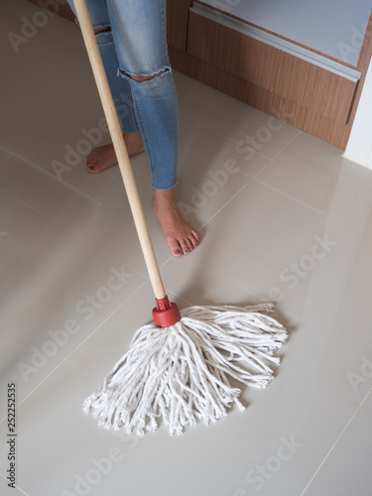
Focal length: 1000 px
Depth estimate for the cabinet panel at pixel (271, 67), please. Give it in m.
about 3.06 m

Depth estimate for the mop head at pixel (187, 369), please. Give it in m.
about 2.49 m

Please, the length of the mop head at pixel (187, 369)? Give it in m.
about 0.51 m

Can you estimate how far the mop head at pixel (187, 369) is from the cabinet panel at pixel (271, 67)? Give it in m.
about 1.05 m

